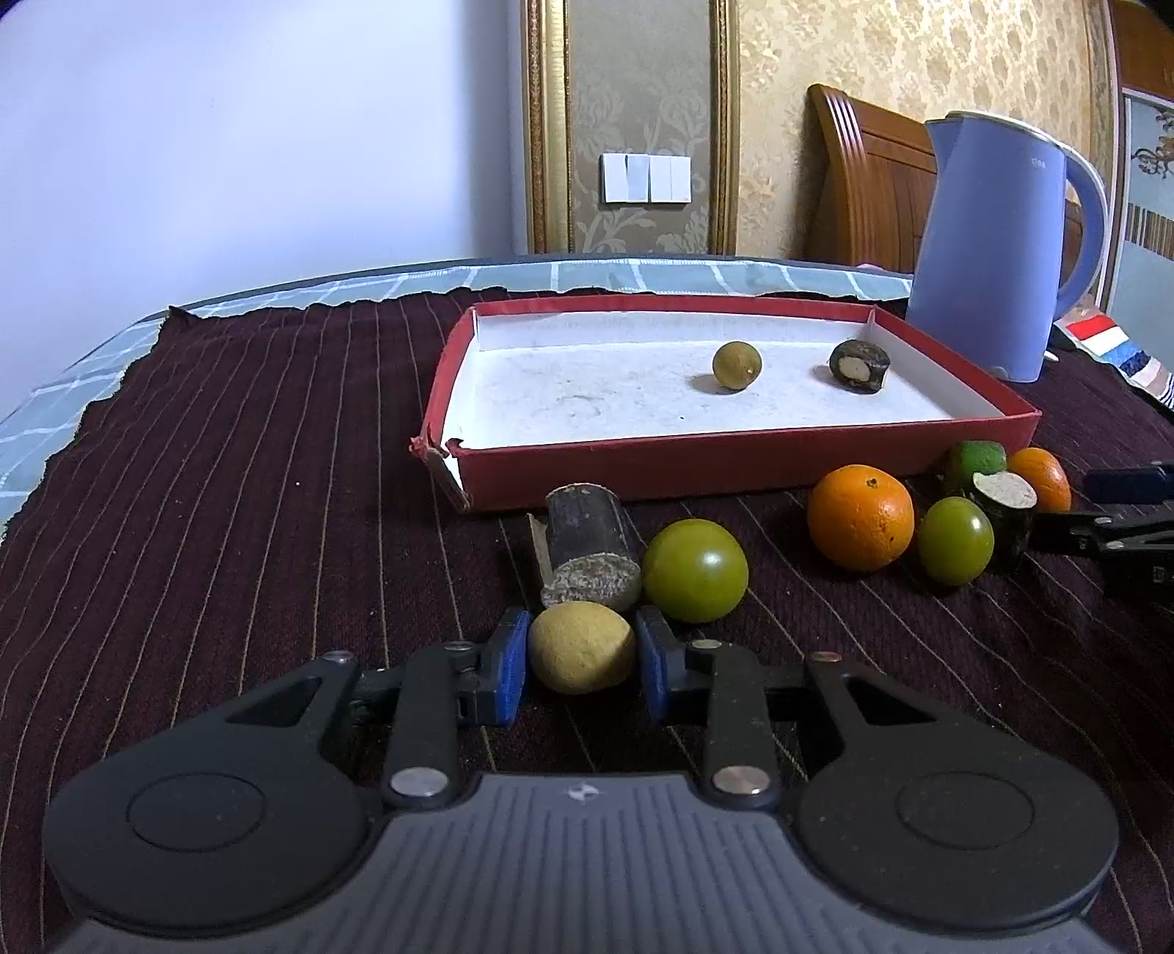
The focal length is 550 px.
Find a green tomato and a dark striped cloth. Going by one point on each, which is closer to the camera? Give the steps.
Green tomato: at (695, 564), depth ≈ 15.9 cm
Dark striped cloth: at (234, 518), depth ≈ 21.7 cm
Comparison: 15.9 < 21.7
Answer: green tomato
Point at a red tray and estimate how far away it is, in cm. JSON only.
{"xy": [601, 389], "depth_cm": 31.2}
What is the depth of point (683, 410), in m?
0.290
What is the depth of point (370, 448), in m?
0.267
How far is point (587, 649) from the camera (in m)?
0.135
